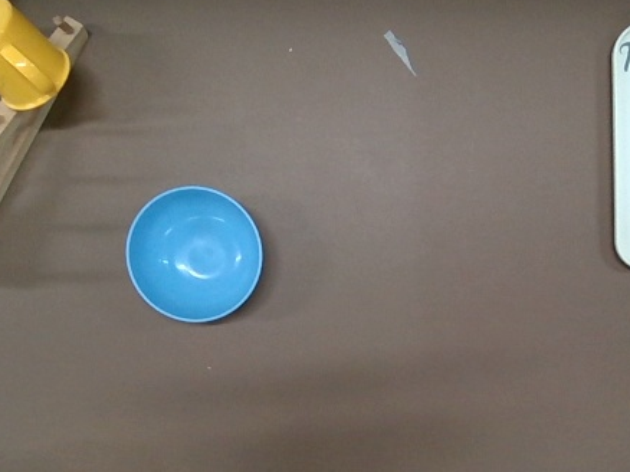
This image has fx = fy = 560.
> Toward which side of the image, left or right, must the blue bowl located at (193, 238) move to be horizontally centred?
right
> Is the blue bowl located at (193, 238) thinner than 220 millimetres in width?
yes
